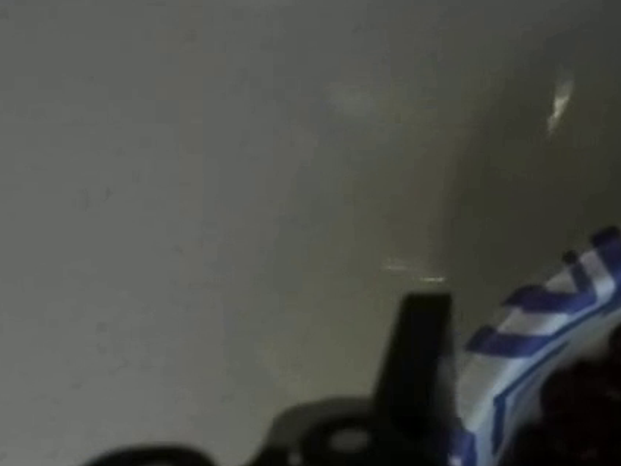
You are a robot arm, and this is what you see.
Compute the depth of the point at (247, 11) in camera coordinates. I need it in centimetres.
The camera is 23 cm from the point at (247, 11).
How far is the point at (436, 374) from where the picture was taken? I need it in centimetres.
It's about 13 cm away.
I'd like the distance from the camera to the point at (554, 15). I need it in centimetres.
The camera is 23 cm from the point at (554, 15).
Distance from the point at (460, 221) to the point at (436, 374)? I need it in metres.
They're about 0.11 m apart.
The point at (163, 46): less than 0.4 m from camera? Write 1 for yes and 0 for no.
1
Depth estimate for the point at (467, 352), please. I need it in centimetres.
Approximately 21 cm.
